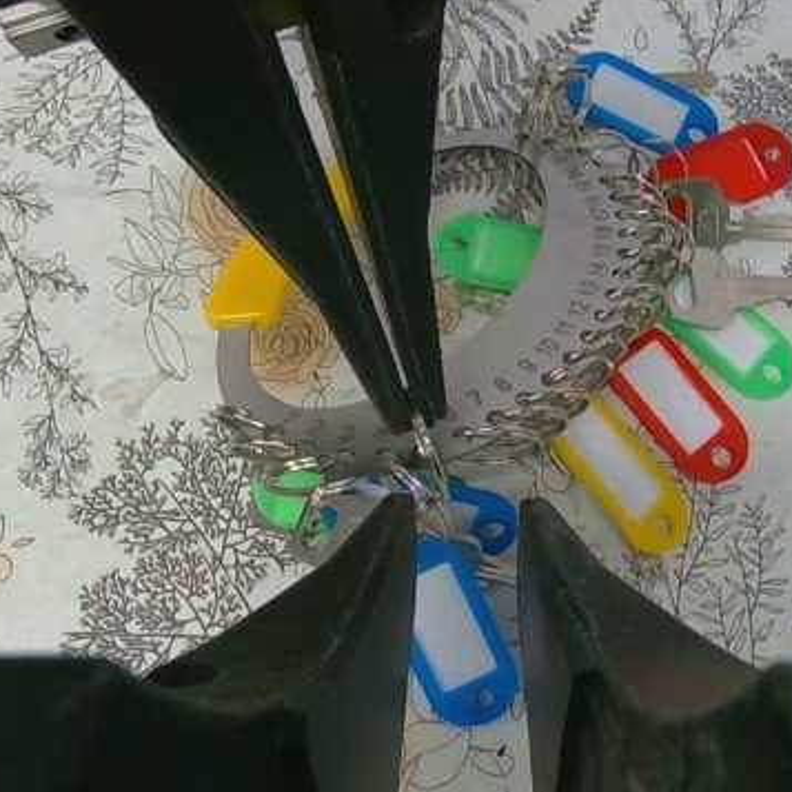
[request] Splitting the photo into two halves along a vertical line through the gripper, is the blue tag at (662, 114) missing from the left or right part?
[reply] left
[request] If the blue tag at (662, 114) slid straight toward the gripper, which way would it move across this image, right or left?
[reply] left
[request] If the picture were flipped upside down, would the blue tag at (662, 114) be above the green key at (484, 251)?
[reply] no
